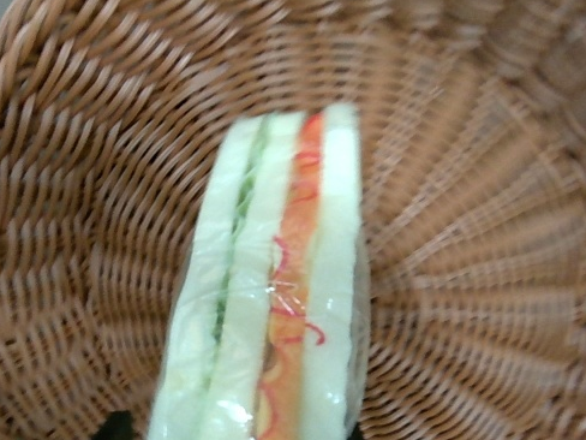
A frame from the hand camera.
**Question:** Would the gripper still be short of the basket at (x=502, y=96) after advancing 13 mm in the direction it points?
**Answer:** yes

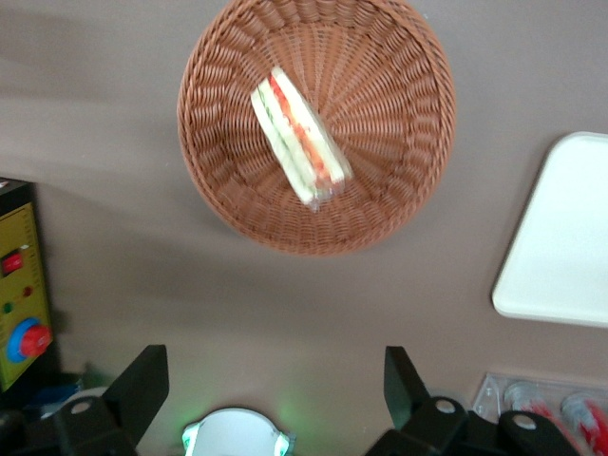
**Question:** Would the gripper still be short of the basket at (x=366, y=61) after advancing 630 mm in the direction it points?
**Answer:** no

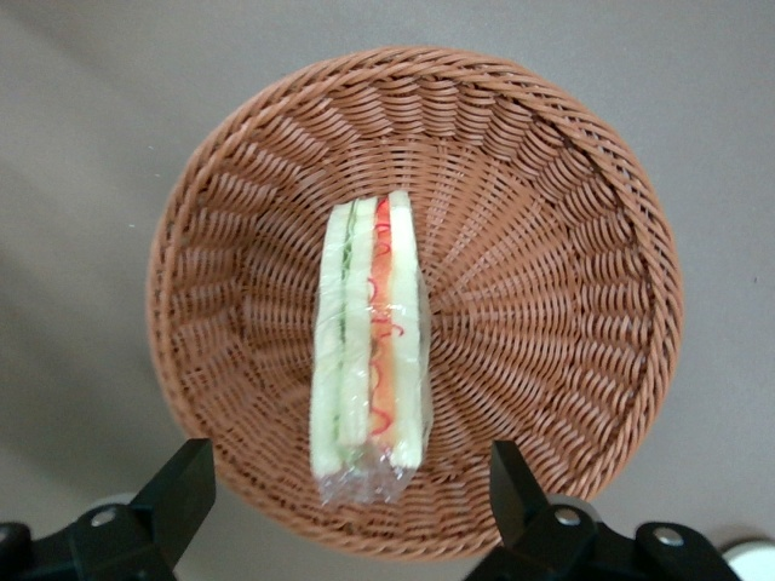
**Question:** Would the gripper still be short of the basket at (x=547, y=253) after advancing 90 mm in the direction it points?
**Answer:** yes

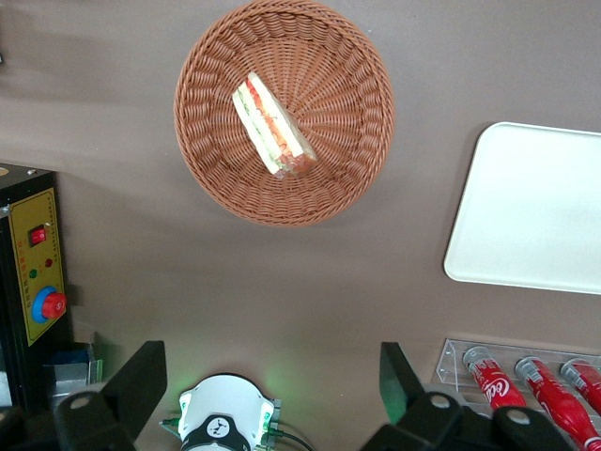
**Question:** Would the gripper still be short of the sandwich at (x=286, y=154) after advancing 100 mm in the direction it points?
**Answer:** yes

